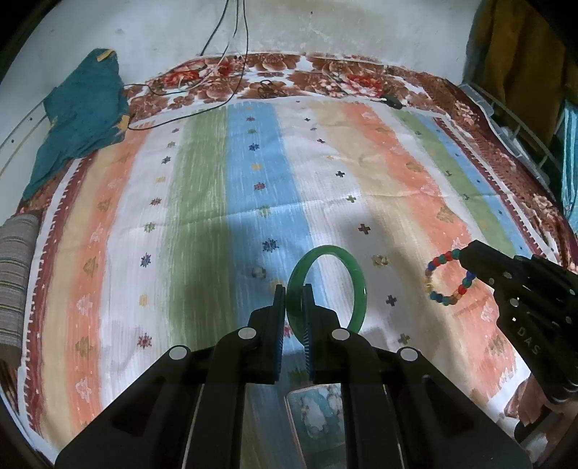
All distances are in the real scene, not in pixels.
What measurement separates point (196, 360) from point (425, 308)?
0.299 metres

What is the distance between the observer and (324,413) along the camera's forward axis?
7.33 inches

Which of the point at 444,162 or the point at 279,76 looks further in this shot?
the point at 279,76

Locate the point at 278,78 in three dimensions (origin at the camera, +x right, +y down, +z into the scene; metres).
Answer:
(-0.048, -0.533, 0.603)

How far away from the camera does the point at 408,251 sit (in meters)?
0.308

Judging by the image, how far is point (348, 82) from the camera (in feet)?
2.067

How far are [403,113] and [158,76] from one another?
35.98 inches

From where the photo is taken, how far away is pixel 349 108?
54.7 centimetres

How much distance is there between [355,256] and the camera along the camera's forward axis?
0.299 metres

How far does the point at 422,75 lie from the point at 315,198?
3.221 feet

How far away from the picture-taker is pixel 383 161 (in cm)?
41.8

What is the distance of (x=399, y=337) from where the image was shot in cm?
24.0

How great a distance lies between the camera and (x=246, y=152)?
40.6 cm

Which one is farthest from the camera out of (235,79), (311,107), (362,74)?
(362,74)

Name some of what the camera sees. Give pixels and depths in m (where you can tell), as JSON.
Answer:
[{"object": "green bangle", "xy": [356, 281]}, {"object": "striped bedsheet", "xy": [231, 188], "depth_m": 0.355}, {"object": "teal cloth", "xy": [80, 119]}, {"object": "bracelet", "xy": [435, 283]}]

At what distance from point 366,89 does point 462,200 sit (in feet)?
1.704

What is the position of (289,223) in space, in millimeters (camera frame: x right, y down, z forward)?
(-4, -21, 323)

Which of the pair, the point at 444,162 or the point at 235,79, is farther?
the point at 235,79
